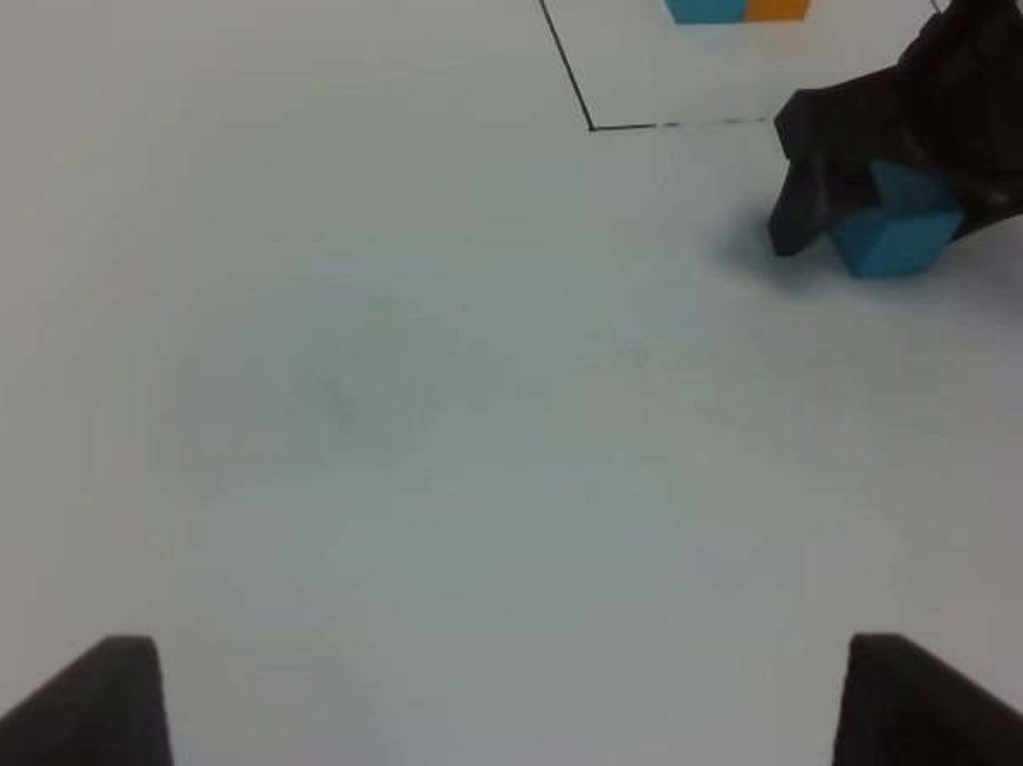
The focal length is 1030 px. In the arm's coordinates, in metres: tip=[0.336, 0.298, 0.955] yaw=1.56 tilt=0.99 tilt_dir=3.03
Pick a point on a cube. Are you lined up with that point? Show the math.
Cube: pixel (898, 238)
Where the gripper would land if lowered straight down: below the image
Gap right in the image ≈ 0.211 m
Gap up in the image ≈ 0.276 m
Image right, in the arm's axes = (cos(yaw), sin(yaw)) = (cos(1.56), sin(1.56)) = (0.011, 1.000)
Image up, in the arm's axes = (-sin(yaw), cos(yaw)) = (-1.000, 0.011)
Move = gap right × image right + gap up × image up = 0.211 × (0.011, 1.000) + 0.276 × (-1.000, 0.011) = (-0.274, 0.214) m
Goal = tip + move = (0.336, 0.298) + (-0.274, 0.214) = (0.062, 0.512) m
Length of the move = √((-0.274)² + 0.214²) = 0.348 m
Lined up (within 0.02 m)? 0.348 ≥ 0.02, so no
